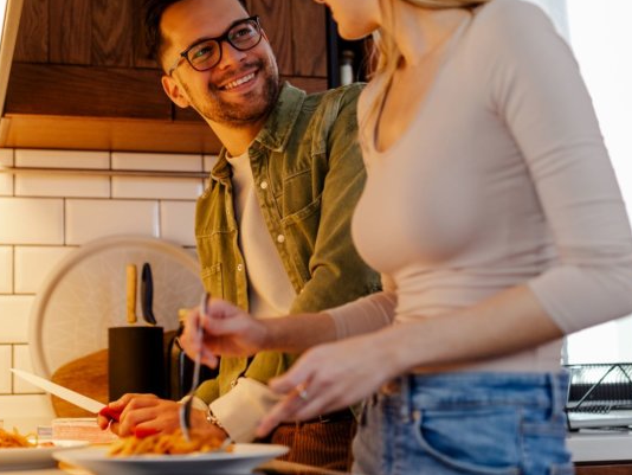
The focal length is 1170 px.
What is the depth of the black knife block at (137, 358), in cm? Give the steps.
Opposite edges: (137, 324), (137, 394)
Actual span across the line of sight ≈ 12.6 cm
Apparent span = 394 − 324 = 70 px
Depth = focal length × actual span / apparent span = 1170 × 12.6 / 70 = 210.6 cm
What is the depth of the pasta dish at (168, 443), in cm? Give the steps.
Opposite edges: (108, 450), (228, 443)
Actual span across the line of sight ≈ 10.7 cm
Apparent span = √((228 − 108)² + (450 − 443)²) = 120 px
Depth = focal length × actual span / apparent span = 1170 × 10.7 / 120 = 104.3 cm
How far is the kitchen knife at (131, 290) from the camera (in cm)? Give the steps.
Opposite edges: (132, 264), (132, 323)
Actual span across the line of sight ≈ 11.3 cm
Apparent span = 323 − 264 = 59 px
Depth = focal length × actual span / apparent span = 1170 × 11.3 / 59 = 224.1 cm
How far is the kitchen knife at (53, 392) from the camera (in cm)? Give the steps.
Opposite edges: (11, 369), (102, 410)
Actual span across the line of sight ≈ 13.4 cm
Apparent span = √((102 − 11)² + (410 − 369)²) = 100 px
Depth = focal length × actual span / apparent span = 1170 × 13.4 / 100 = 156.8 cm
